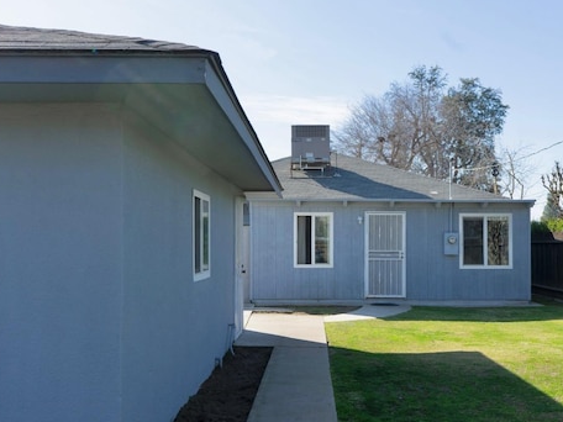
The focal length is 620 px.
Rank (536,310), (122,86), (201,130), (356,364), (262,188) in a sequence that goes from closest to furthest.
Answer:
(122,86), (201,130), (356,364), (262,188), (536,310)

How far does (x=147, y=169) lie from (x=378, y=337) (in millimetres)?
6713

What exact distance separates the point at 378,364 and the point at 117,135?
17.2ft

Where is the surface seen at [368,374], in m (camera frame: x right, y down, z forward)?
(1.04, 1.95, 7.30)

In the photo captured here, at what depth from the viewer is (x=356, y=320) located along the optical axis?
1244 centimetres

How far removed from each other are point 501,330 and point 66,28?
8848 millimetres

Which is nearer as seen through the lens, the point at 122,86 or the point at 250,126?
the point at 122,86

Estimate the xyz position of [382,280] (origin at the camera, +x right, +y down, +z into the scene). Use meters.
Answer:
(2.52, 1.75, 15.39)

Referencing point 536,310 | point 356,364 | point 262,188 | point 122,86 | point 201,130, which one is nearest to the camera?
point 122,86

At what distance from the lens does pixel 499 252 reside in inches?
609

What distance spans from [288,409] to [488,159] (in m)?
28.6

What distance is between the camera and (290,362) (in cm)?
805

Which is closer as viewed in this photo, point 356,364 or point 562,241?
point 356,364

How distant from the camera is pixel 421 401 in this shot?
19.5 ft

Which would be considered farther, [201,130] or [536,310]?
[536,310]

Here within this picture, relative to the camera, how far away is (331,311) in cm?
1395

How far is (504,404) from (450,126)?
28553 millimetres

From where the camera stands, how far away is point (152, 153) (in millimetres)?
4598

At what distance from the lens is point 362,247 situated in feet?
50.2

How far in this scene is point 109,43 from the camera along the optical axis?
3557mm

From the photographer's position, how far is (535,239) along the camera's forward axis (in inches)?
725

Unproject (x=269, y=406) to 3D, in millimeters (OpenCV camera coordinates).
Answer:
(-112, 1862, 5864)

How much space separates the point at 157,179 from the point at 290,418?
7.89 feet
